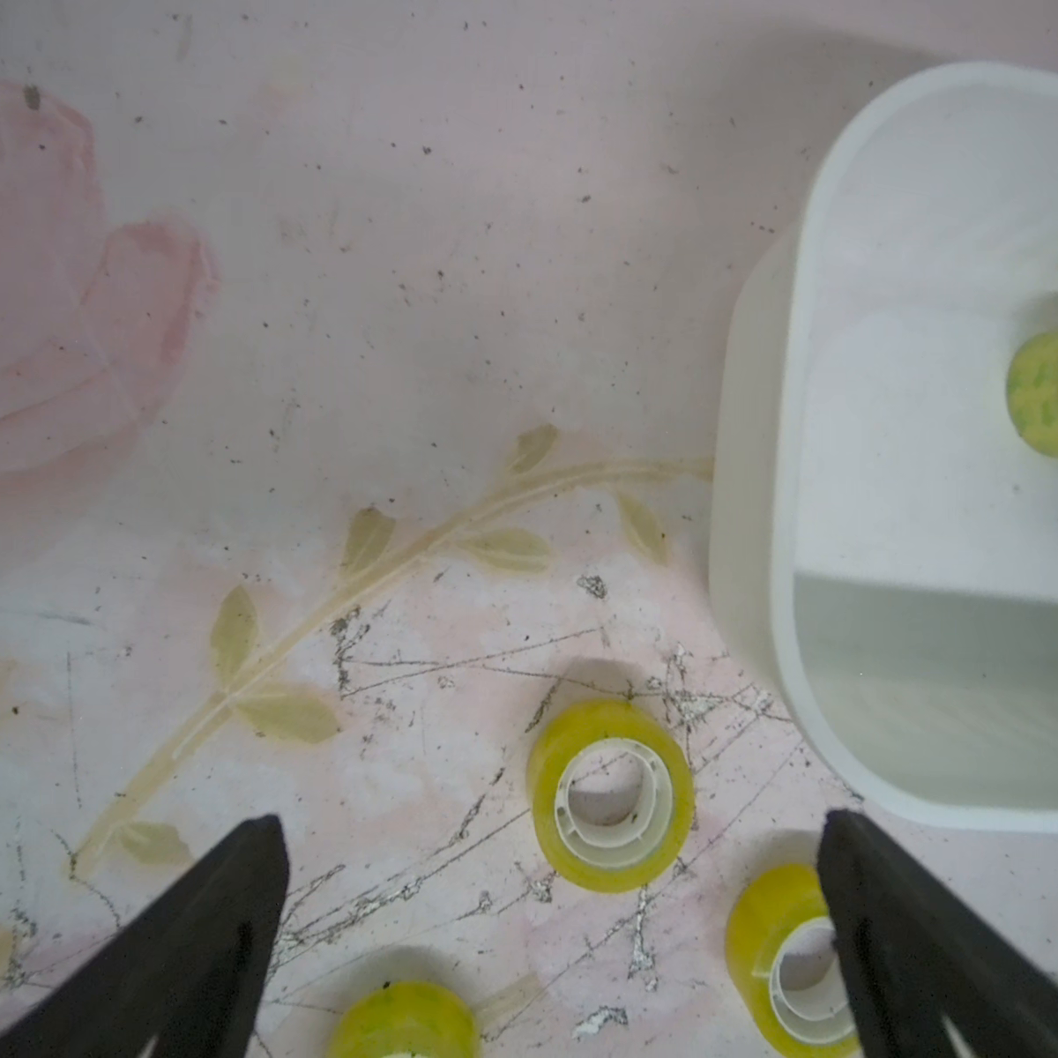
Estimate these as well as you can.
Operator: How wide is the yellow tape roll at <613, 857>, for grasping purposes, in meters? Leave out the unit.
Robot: 0.047
